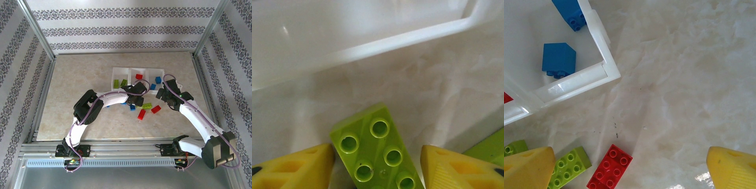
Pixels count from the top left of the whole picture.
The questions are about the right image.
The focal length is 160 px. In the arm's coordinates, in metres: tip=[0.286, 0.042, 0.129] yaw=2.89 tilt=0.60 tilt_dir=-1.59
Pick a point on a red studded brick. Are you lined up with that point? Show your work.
Red studded brick: pixel (609, 167)
Where the gripper would land, going straight down: (644, 133)
Gap right in the image ≈ -0.044 m
Gap up in the image ≈ -0.040 m
Image right, in the arm's axes = (cos(yaw), sin(yaw)) = (cos(2.89), sin(2.89)) = (-0.969, 0.249)
Image up, in the arm's axes = (-sin(yaw), cos(yaw)) = (-0.249, -0.969)
Move = gap right * image right + gap up * image up = -0.044 * (-0.969, 0.249) + (-0.040) * (-0.249, -0.969) = (0.053, 0.028) m
New position = tip + move = (0.286, 0.042) + (0.053, 0.028) = (0.339, 0.070) m
Length of the move = sqrt(0.053^2 + 0.028^2) = 0.060 m
Lined up (within 0.02 m)? 0.060 >= 0.02, so no
